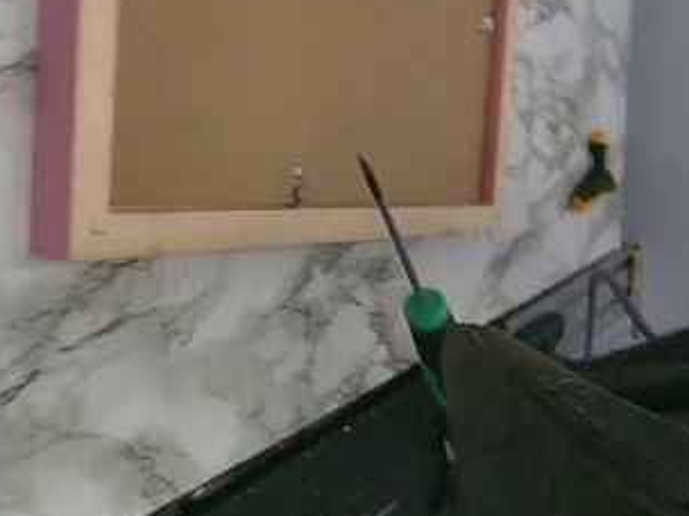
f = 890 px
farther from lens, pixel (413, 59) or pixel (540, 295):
Pixel (540, 295).
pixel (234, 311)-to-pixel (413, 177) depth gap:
0.10 m.
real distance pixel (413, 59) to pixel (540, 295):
0.29 m.
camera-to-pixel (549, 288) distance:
0.69 m.
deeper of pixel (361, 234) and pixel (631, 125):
Pixel (631, 125).
